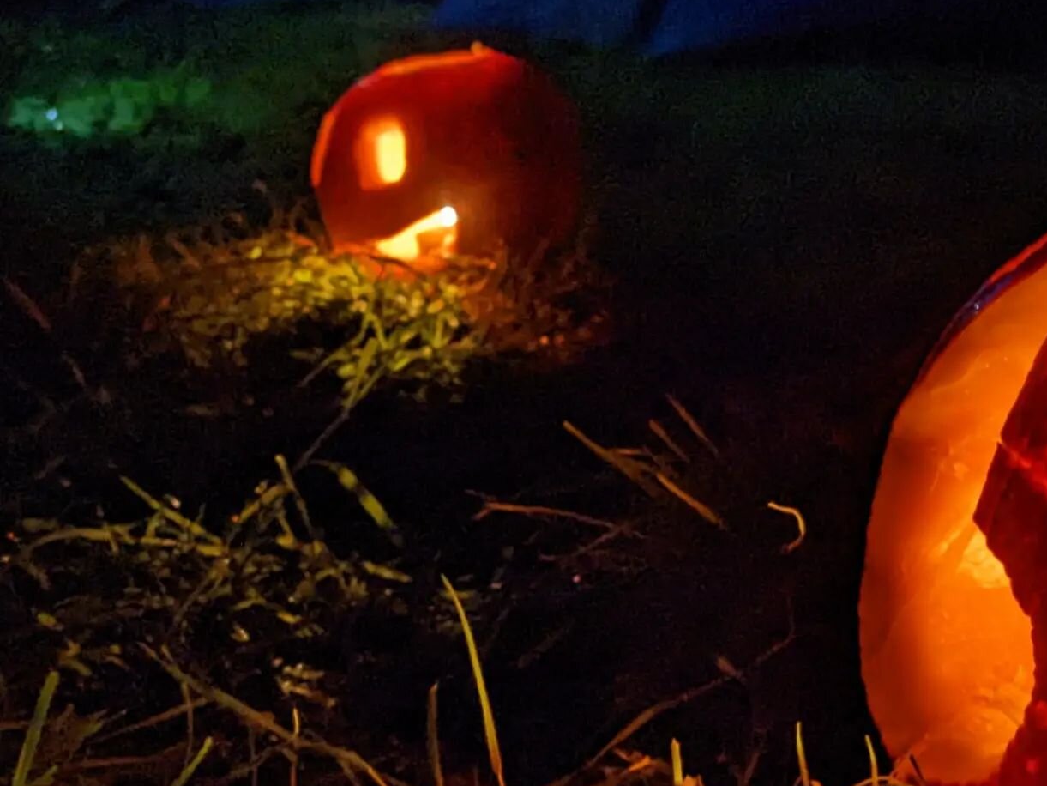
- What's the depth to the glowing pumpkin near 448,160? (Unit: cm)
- 189 centimetres
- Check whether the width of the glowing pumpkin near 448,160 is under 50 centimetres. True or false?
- true
